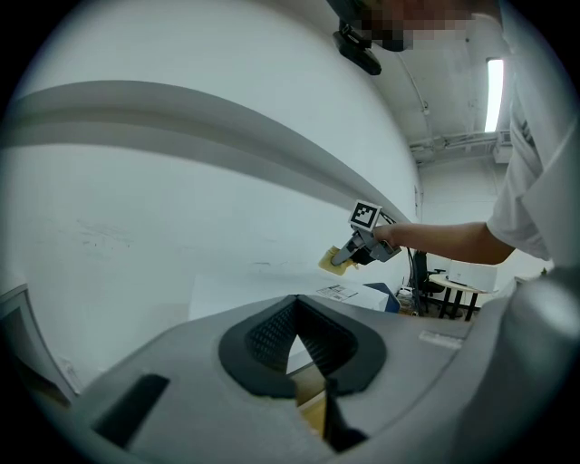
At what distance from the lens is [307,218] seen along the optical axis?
26.87 inches

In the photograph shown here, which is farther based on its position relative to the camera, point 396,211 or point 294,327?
point 396,211

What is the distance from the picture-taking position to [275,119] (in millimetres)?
381

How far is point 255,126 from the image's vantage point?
1.348 ft

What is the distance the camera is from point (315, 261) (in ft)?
2.396

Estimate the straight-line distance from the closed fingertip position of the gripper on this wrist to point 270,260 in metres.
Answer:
0.484

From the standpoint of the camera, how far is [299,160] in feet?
2.068

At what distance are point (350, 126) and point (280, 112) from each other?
477 mm

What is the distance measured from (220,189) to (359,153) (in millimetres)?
743

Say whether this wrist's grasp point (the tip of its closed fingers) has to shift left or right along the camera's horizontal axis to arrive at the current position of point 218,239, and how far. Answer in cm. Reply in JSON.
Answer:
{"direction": "left", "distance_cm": 27.1}

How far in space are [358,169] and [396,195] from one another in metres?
0.763

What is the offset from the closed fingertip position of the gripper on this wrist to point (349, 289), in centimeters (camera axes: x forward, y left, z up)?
(23.8, -15.3, -11.0)

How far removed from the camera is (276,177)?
0.573 meters

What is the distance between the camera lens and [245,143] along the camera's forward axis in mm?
480

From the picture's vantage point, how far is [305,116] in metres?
0.452

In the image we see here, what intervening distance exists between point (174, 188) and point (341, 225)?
0.857 metres

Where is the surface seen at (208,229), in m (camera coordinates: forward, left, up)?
(0.438, 0.291, 0.005)

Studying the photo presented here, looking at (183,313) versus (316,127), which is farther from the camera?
(316,127)

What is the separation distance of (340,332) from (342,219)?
2.770 ft

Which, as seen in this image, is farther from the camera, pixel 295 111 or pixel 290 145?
pixel 290 145

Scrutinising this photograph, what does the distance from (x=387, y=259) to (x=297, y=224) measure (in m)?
0.423

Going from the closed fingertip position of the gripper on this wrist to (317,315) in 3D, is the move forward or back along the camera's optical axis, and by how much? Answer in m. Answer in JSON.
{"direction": "back", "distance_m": 0.028}

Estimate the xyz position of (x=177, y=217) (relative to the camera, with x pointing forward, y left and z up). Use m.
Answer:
(0.376, 0.381, 0.047)

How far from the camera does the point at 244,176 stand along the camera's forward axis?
1.624 feet

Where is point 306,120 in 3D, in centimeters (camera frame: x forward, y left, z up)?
(45.4, -5.9, 44.3)

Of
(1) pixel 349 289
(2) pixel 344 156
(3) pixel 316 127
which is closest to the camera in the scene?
(1) pixel 349 289

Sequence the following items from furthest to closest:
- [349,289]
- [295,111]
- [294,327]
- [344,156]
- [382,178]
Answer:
[382,178]
[344,156]
[295,111]
[349,289]
[294,327]
